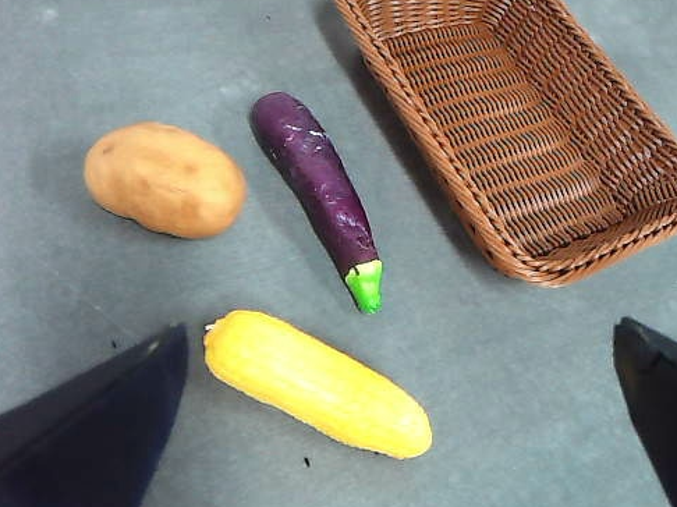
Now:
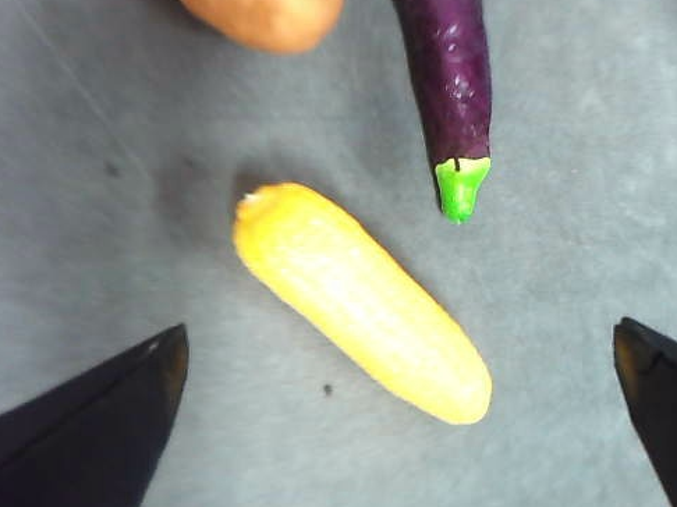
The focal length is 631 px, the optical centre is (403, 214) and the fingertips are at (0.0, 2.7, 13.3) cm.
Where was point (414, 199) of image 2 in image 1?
[337, 308]
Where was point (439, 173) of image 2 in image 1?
[348, 282]
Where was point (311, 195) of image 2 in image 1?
[250, 313]
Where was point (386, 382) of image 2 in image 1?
[345, 435]
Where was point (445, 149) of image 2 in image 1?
[345, 264]
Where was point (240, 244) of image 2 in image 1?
[208, 361]
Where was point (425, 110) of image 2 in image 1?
[327, 245]
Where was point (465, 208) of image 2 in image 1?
[374, 299]
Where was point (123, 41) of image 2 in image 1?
[107, 260]
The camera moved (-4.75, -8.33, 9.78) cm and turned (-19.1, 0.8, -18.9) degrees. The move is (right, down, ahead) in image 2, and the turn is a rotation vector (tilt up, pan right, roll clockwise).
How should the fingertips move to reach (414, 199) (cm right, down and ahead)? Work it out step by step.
Same point in image 1: (337, 308)
Lens distortion: small
Without the rotation = (337, 308) rotated by (19.1, -0.8, 18.9) degrees = (335, 71)
Disparity in y = 71 - 199 = -128 px
Pixels from centre = 71 - 214 = -143 px
Depth = (focal length * move down - pixels from centre * move ahead) / disparity = (631 * (-8.33) - (-143) * 9.78) / (-128) = (-5256.23 - (-1398.54)) / (-128) = -3857.69 / (-128) = 30.1 cm
Right of the camera = (x - centre x) * depth / focal length = (414 - 403) * 30.1 / 631 = 0.5 cm
Down from the camera = (y - centre y) * depth / focal length = (199 - 214) * 30.1 / 631 = -0.7 cm
From the fingertips = (right, down, depth) - fingertips = (0.5, -0.7, 30.1) - (0.0, 2.7, 13.3) = (0.5, -3.4, 16.8) cm
Would the fingertips close on that exact spot? no
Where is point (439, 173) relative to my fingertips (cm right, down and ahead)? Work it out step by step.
Same point in image 1: (348, 282)
Lens distortion: small
Without the rotation = (348, 282) rotated by (19.1, -0.8, 18.9) degrees = (353, 49)
Disparity in y = 49 - 173 = -124 px
Pixels from centre = 49 - 214 = -165 px
Depth = (focal length * move down - pixels from centre * move ahead) / disparity = (631 * (-8.33) - (-165) * 9.78) / (-124) = (-5256.23 - (-1613.7)) / (-124) = -3642.53 / (-124) = 29.4 cm
Right of the camera = (x - centre x) * depth / focal length = (439 - 403) * 29.4 / 631 = 1.7 cm
Down from the camera = (y - centre y) * depth / focal length = (173 - 214) * 29.4 / 631 = -1.9 cm
From the fingertips = (right, down, depth) - fingertips = (1.7, -1.9, 29.4) - (0.0, 2.7, 13.3) = (1.7, -4.6, 16.1) cm
Would the fingertips close on that exact spot? no
